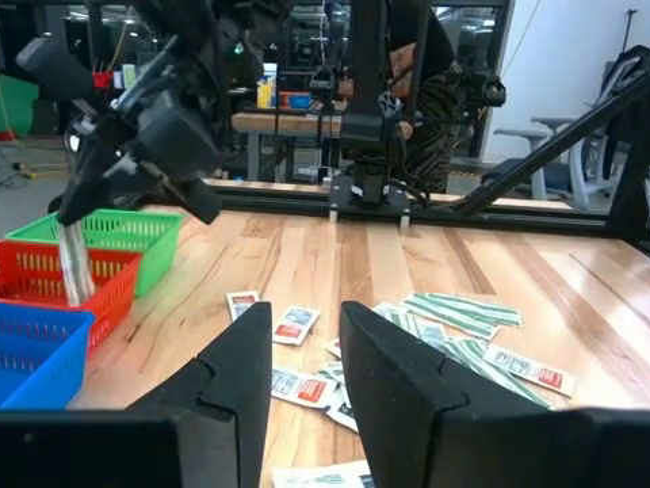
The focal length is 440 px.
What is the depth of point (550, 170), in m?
2.300
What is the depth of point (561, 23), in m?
3.299
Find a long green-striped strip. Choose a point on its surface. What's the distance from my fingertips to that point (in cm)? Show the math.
Where the fingertips would meet: pixel (308, 325), depth ≈ 11.0 cm
Long green-striped strip: pixel (425, 309), depth ≈ 43.2 cm
Ahead = object depth - fingertip depth = 43.2 - 11.0 = 32.2 cm
Right of the fingertips ≈ 14.6 cm
Down from the fingertips ≈ 4.1 cm
Straight-line distance = √(ahead² + right² + down²) = √(32.2² + 14.6² + 4.1²) = 35.6 cm
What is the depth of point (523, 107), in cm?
349.1
